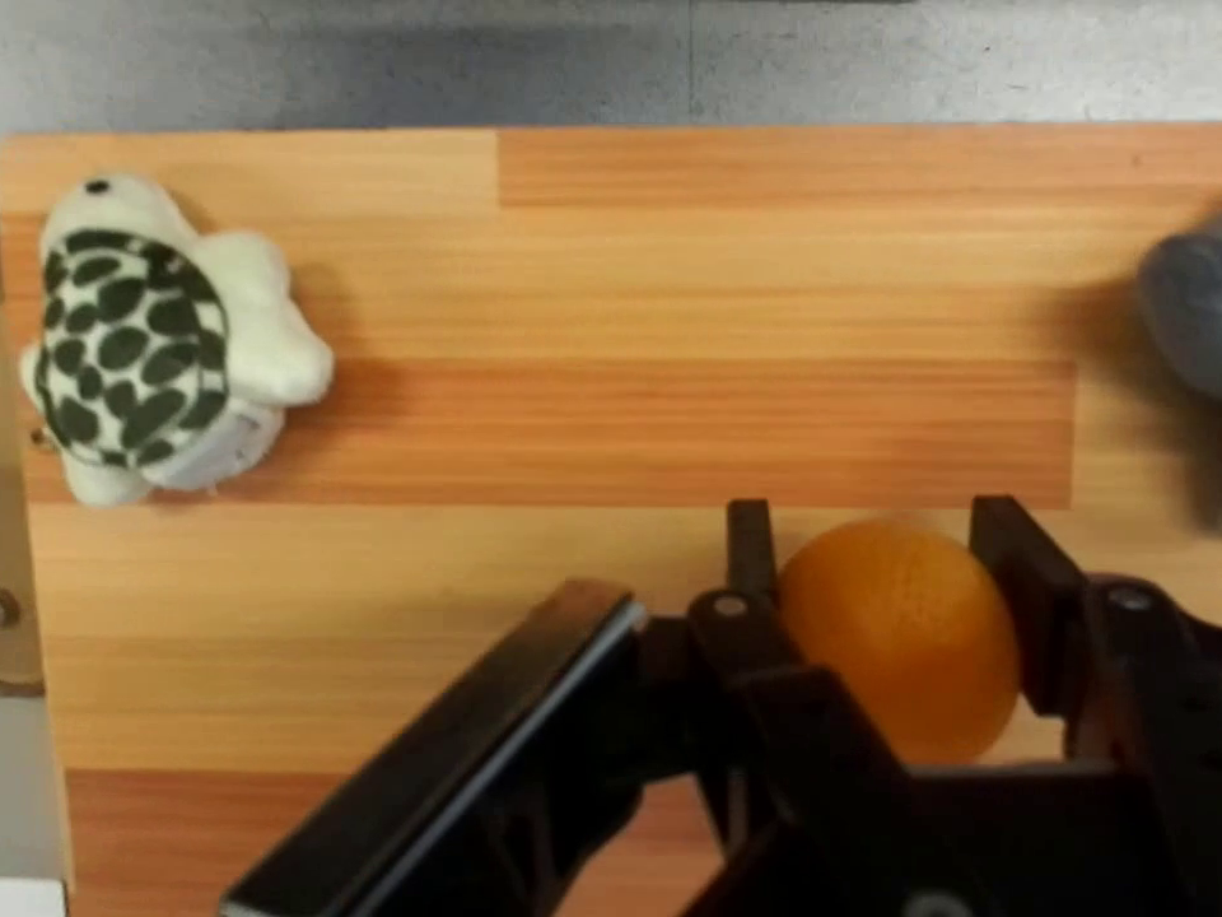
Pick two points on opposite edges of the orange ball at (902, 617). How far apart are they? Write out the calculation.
Physical size ≈ 4.2 cm
Edges: (824, 533), (1005, 728)
Size in pixels = √((1005 - 824)² + (728 - 533)²) = 266 px
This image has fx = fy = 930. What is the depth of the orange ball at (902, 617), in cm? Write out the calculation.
Distance from the camera = focal length × physical size / size in pixels = 930 × 4.2 / 266 = 14.7 cm
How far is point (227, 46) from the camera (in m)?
0.777
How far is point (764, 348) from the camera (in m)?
0.195
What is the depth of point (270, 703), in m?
0.209
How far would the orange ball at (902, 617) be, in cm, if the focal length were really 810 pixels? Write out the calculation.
Distance from the camera = focal length × physical size / size in pixels = 810 × 4.2 / 266 = 12.8 cm
